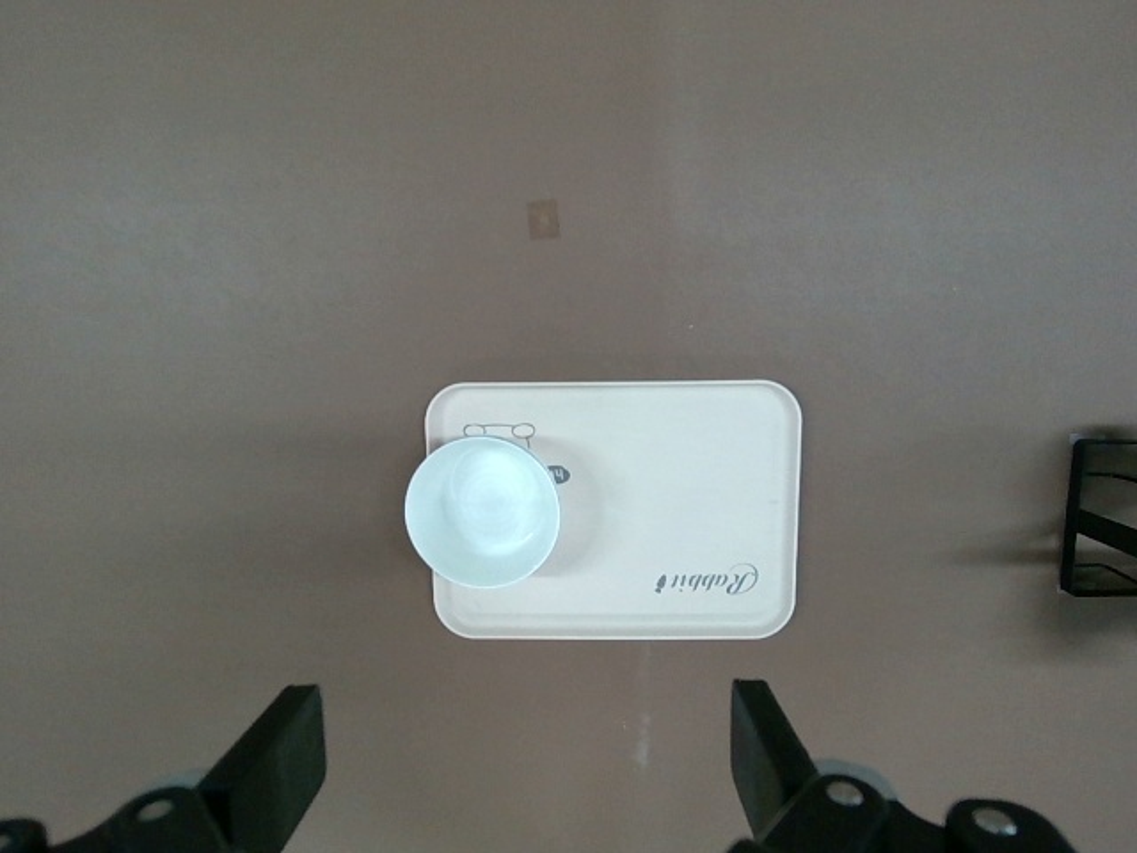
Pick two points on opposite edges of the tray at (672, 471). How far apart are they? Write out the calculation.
Actual size: about 22.1 cm
Edges: (612, 382), (612, 638)
Size in pixels = 638 - 382 = 256 px
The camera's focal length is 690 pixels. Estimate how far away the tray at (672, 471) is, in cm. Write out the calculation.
Depth = focal length * actual size / size in pixels = 690 * 22.1 / 256 = 59.6 cm
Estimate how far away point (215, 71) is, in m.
0.538
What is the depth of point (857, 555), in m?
0.578
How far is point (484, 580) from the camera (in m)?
0.552
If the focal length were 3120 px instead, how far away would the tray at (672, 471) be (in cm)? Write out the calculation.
Depth = focal length * actual size / size in pixels = 3120 * 22.1 / 256 = 269.3 cm
